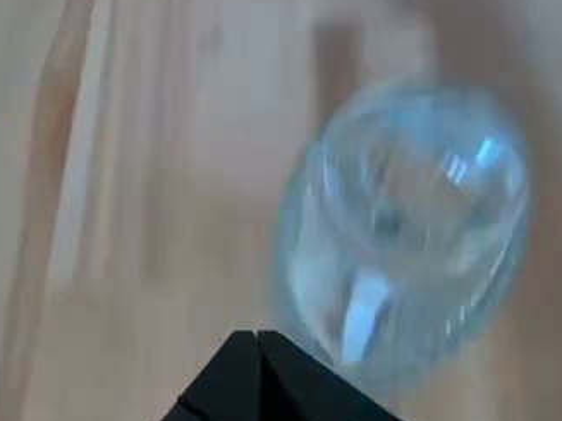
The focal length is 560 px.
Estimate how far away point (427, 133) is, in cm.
19.1
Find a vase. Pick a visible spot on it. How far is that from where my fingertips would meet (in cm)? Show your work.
Where the fingertips would meet: at (261, 354), depth ~ 10.9 cm
Vase: at (401, 243), depth ~ 17.3 cm
Forward = object depth - fingertip depth = 17.3 - 10.9 = 6.4 cm
Right of the fingertips ~ 5.0 cm
Down from the fingertips ~ -2.3 cm
Total distance = sqrt(forward**2 + right**2 + down**2) = sqrt(6.4**2 + 5.0**2 + (-2.3)**2) = 8.4 cm
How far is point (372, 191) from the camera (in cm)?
18.2
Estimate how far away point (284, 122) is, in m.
0.197
